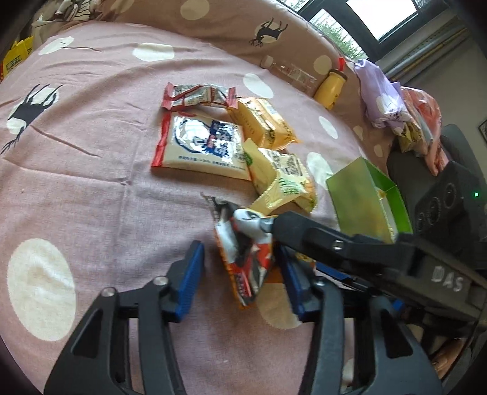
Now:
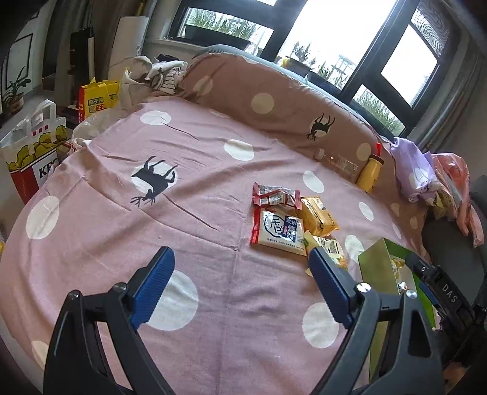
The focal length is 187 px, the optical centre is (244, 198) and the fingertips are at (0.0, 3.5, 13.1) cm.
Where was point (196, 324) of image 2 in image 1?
[80, 327]
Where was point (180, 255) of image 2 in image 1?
[44, 212]
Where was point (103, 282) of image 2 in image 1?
out of view
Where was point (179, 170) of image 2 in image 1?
[63, 89]
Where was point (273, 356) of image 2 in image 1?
[215, 362]
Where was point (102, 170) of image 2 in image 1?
out of view
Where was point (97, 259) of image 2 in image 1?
out of view
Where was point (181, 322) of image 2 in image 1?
[63, 326]
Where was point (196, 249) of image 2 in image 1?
[65, 195]
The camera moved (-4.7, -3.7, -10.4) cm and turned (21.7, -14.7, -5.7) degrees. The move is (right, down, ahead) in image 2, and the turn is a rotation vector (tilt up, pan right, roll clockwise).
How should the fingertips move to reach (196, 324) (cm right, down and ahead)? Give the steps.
In image 1: (80, 327)
Lens distortion: too large to triangulate
Depth by eye ≈ 15.8 cm
Right of the camera ≈ -5.0 cm
Down from the camera ≈ 13.1 cm
Offset = (right, down, depth) − fingertips = (-5.0, 13.1, 15.8) − (0.0, 3.5, 13.1) = (-5.0, 9.6, 2.7) cm
If I closed now, would that point be between the fingertips? no
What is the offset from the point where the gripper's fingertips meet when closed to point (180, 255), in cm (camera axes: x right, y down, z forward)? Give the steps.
In image 1: (44, 212)
Lens distortion: too large to triangulate
Depth by eye ≈ 20.5 cm
Right of the camera ≈ -7.5 cm
Down from the camera ≈ 6.7 cm
Offset = (right, down, depth) − fingertips = (-7.5, 6.7, 20.5) − (0.0, 3.5, 13.1) = (-7.5, 3.2, 7.4) cm
If I closed now, would that point be between the fingertips? no
